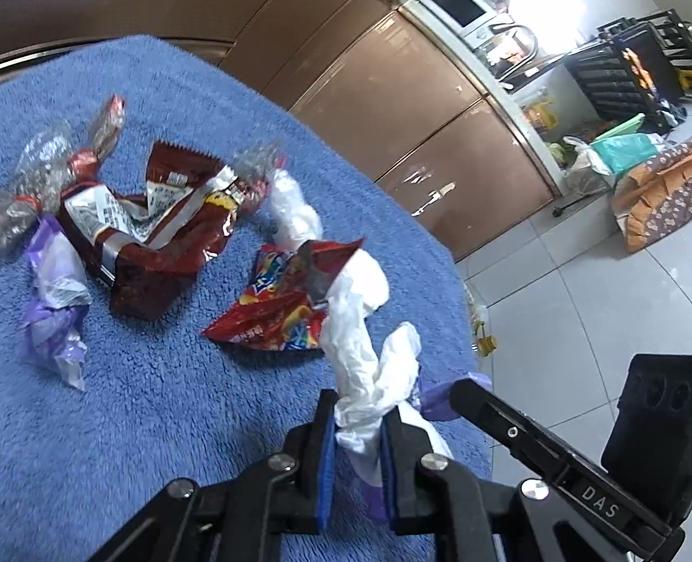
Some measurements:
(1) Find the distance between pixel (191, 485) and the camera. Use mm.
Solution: 59 mm
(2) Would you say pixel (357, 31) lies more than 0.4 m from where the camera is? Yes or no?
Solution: yes
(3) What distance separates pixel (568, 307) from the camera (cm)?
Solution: 81.1 cm
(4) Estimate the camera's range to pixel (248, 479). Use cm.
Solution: 6.4 cm
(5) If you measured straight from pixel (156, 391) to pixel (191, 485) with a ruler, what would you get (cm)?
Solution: 9.4 cm
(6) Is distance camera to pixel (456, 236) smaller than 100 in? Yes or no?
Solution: yes
